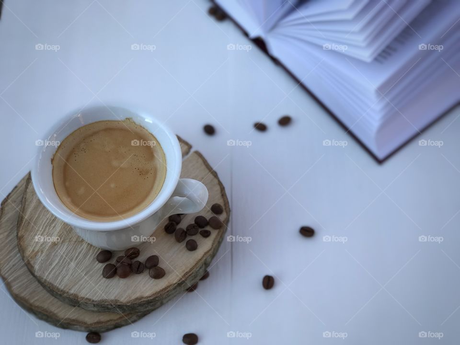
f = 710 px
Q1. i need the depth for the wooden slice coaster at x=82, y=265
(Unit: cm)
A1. 42.0 cm.

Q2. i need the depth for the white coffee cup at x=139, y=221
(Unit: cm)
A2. 39.3 cm.

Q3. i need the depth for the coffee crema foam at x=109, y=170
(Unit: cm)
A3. 41.4 cm.

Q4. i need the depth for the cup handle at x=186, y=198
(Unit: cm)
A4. 41.8 cm.

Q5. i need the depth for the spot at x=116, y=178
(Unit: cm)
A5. 41.3 cm.

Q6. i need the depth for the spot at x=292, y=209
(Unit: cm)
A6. 48.6 cm.

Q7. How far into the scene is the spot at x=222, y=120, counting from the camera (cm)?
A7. 51.5 cm.

